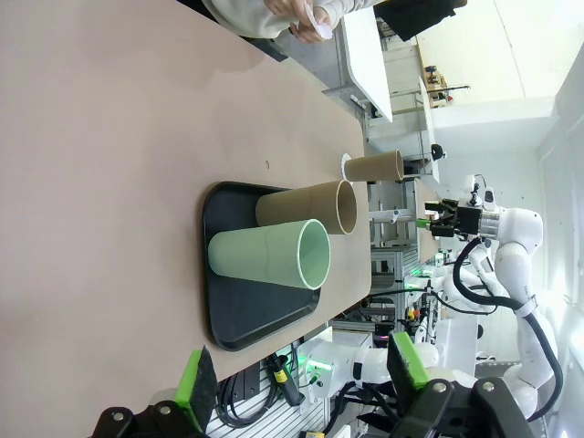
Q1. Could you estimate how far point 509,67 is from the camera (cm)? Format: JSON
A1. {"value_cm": 350.8}

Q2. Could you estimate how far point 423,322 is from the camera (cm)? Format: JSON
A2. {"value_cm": 264.7}

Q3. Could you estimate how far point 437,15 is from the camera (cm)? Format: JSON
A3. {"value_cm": 310.9}

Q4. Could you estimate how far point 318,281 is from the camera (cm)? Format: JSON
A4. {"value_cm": 41.9}

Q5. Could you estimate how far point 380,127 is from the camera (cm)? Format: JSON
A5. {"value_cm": 401.5}

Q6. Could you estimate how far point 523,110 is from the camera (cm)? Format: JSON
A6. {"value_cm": 312.1}

